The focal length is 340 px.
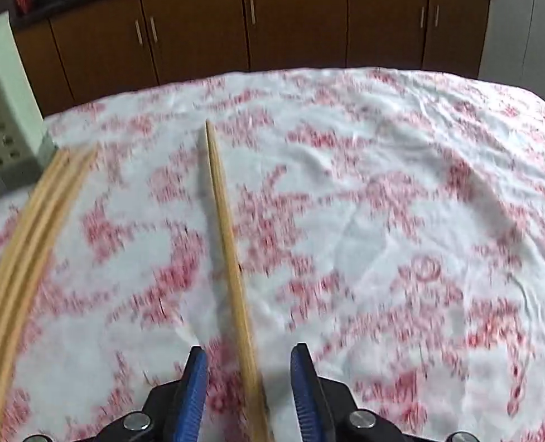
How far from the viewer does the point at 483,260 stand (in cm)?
16.3

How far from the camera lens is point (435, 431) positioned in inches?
4.04

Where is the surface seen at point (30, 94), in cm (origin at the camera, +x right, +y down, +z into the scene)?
(-19.7, -11.5, 22.4)

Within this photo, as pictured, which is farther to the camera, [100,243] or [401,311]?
[100,243]

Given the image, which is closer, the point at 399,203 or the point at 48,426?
the point at 48,426

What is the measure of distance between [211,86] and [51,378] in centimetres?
31.2

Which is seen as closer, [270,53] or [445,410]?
[445,410]

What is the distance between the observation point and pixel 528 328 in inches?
5.15

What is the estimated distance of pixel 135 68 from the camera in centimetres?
123.2

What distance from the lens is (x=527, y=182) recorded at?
0.222 metres

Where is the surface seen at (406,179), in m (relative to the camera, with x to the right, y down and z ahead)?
(0.089, -0.030, 0.216)

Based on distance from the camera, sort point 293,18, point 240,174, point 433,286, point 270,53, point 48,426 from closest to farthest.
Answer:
point 48,426 → point 433,286 → point 240,174 → point 293,18 → point 270,53

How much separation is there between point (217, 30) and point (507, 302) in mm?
1367

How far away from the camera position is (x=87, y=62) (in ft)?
3.783

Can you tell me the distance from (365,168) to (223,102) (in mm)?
157

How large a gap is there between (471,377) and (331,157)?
167 mm

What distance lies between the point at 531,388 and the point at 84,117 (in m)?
0.423

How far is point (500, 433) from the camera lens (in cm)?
9.7

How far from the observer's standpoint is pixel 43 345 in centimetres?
13.3

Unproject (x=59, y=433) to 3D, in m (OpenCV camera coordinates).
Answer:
(-0.089, 0.086, 0.103)

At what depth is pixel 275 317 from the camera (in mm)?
144

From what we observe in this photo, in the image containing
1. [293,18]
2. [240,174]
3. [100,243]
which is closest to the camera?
[100,243]

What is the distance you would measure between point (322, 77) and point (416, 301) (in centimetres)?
28.7
